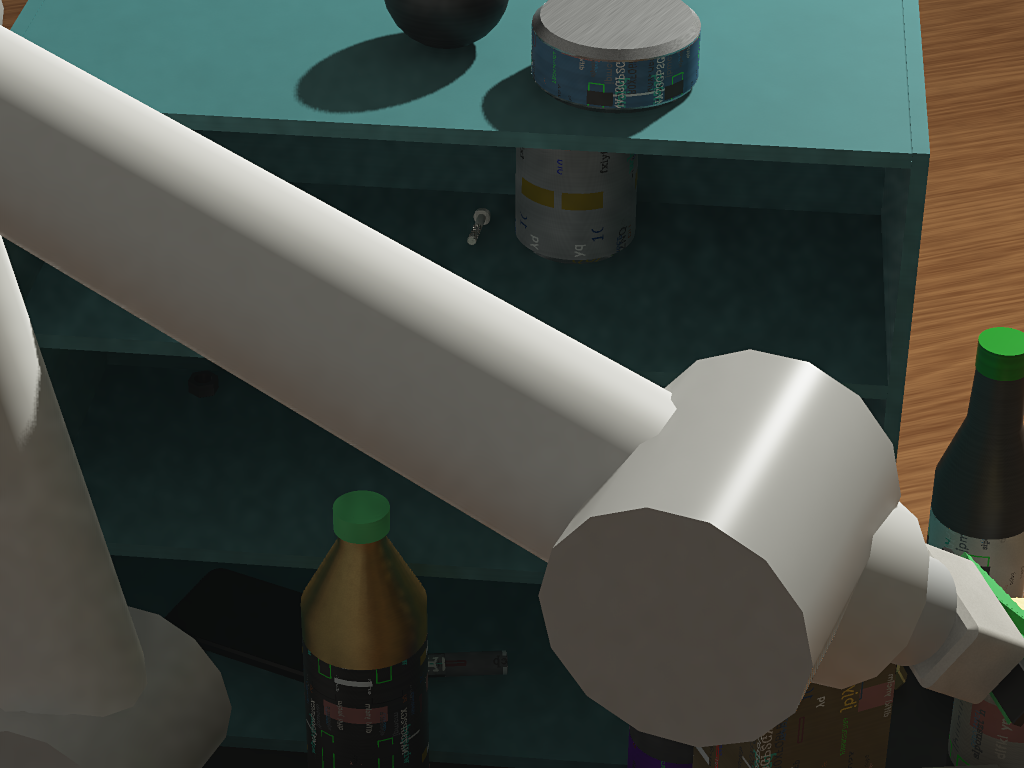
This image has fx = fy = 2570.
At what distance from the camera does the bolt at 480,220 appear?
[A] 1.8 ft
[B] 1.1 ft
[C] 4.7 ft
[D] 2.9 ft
[C]

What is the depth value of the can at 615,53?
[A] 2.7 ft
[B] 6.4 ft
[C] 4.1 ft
[C]

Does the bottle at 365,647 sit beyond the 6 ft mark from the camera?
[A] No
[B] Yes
[A]

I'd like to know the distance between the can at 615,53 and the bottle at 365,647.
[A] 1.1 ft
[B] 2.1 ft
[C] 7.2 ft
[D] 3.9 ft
[A]

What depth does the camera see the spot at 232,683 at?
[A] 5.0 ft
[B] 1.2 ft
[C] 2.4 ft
[A]

